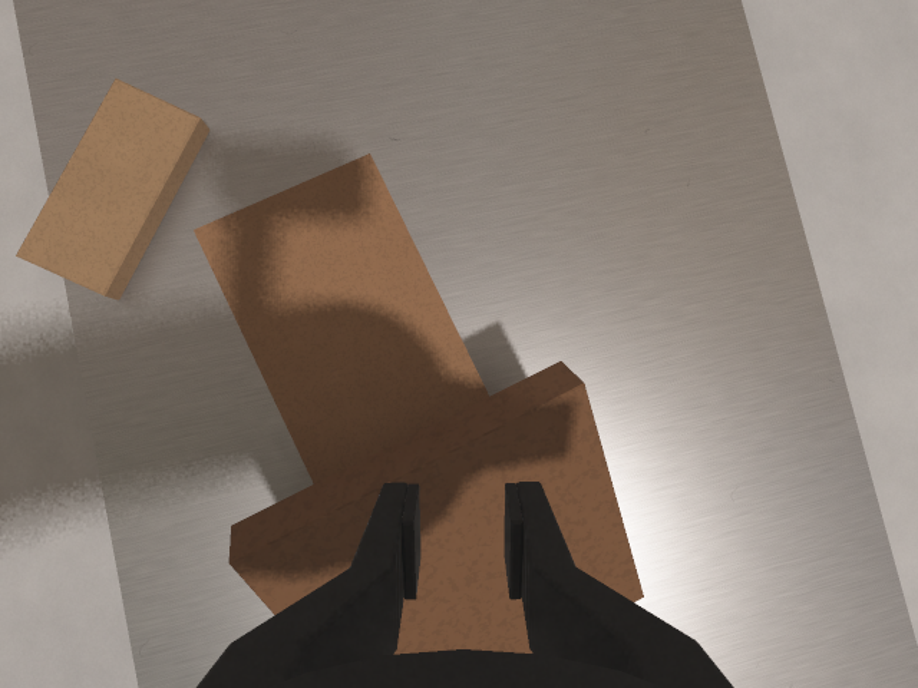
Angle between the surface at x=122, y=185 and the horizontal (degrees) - 0 deg
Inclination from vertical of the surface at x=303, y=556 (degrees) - 57 deg
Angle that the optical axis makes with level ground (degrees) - 83 deg
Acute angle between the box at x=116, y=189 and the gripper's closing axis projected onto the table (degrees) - 65 deg
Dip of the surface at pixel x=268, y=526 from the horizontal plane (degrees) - 57 deg
